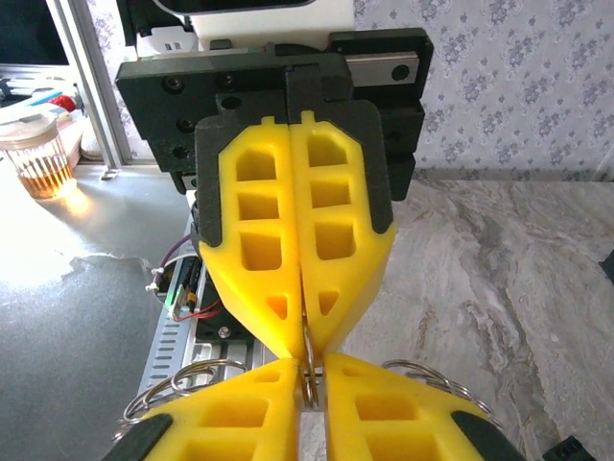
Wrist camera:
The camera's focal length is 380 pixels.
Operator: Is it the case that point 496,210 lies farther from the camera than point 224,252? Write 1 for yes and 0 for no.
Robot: 1
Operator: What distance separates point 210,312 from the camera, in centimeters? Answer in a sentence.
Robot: I'd estimate 46.3 cm.
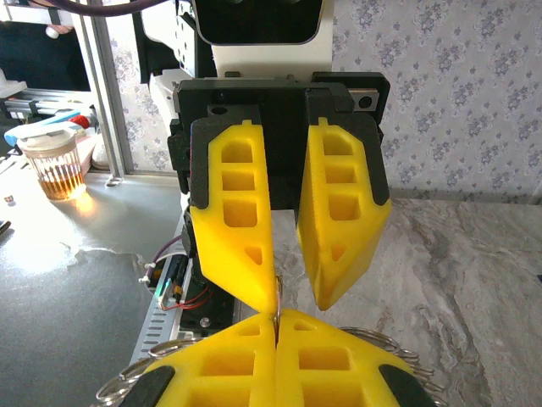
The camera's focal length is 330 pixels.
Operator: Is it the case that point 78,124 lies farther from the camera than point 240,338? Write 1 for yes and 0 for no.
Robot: 1
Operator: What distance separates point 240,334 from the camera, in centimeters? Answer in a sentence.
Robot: I'd estimate 7.8 cm.
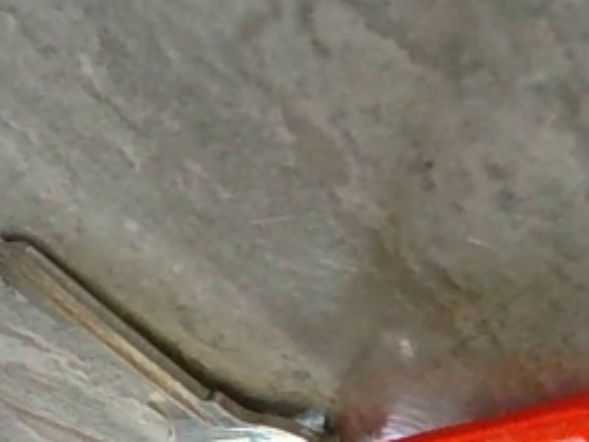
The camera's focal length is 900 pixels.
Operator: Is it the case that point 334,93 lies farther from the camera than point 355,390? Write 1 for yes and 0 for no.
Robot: 0
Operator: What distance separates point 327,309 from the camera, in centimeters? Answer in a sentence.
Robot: I'd estimate 8.7 cm.
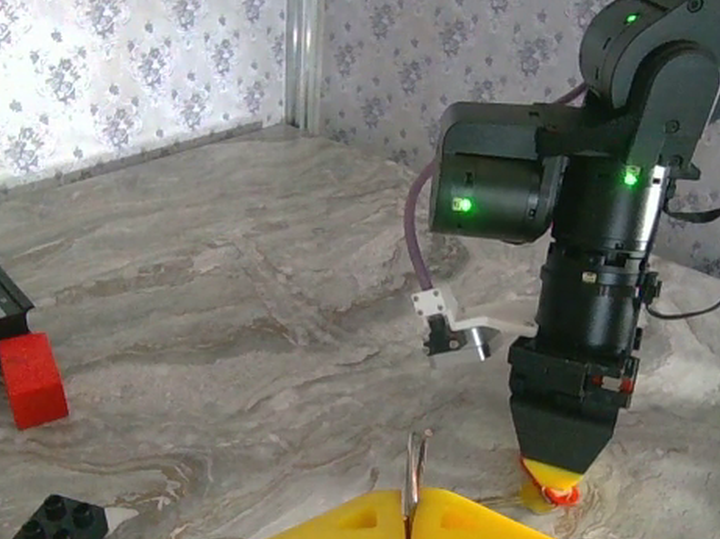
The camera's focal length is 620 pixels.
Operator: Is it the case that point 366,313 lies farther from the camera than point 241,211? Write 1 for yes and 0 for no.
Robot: 0
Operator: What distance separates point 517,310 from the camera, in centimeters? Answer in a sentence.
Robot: I'd estimate 54.8 cm.
